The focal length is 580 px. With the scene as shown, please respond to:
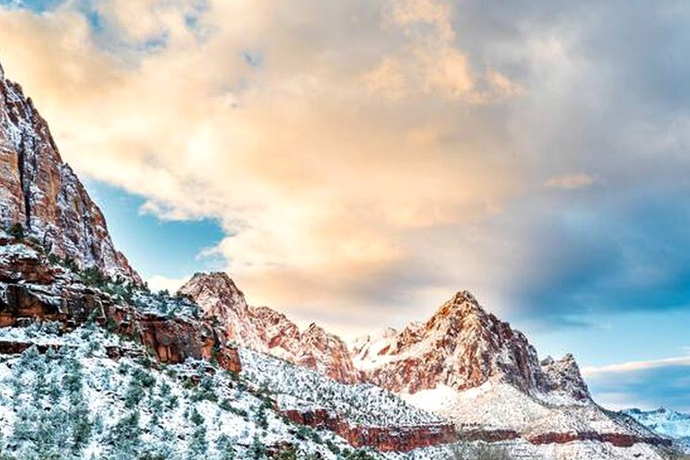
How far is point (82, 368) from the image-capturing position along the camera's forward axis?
54.3 m

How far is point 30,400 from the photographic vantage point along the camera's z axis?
46529 millimetres

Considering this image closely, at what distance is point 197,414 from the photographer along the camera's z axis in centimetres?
5068

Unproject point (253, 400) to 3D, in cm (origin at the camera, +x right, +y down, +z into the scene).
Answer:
(-973, 1931, 6631)

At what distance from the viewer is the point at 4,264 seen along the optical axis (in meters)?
62.8

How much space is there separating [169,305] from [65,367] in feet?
93.5

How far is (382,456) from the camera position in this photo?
253ft

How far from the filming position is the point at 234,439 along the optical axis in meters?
48.6

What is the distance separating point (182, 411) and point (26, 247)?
2822 centimetres

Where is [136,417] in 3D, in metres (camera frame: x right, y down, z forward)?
(-15.05, 14.25, 45.72)

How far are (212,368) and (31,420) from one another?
1210 inches

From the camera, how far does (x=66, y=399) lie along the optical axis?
4816cm

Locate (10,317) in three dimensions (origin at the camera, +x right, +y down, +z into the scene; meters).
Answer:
(-29.75, 8.55, 59.30)

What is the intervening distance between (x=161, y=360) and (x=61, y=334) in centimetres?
1195

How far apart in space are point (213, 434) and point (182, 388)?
38.4 feet

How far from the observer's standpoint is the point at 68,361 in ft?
180

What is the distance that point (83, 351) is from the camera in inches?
2303
